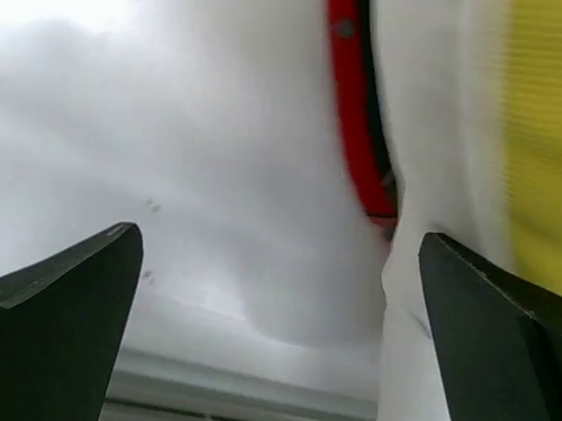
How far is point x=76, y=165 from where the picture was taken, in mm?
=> Approximately 254 mm.
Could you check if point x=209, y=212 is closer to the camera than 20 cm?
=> No.
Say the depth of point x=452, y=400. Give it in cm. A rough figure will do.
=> Approximately 12 cm.
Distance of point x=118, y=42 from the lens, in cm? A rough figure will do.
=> Approximately 24 cm.
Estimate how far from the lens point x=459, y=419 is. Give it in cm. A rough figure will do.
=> Approximately 11 cm.
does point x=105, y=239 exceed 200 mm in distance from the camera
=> No.
